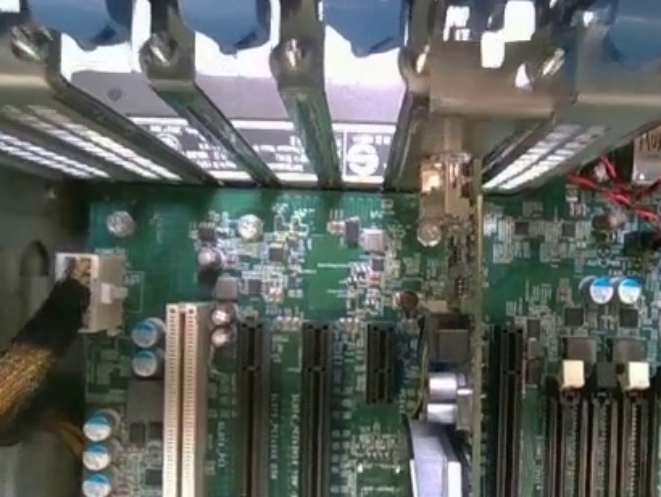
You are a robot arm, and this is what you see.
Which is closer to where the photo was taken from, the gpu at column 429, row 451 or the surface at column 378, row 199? The gpu at column 429, row 451.
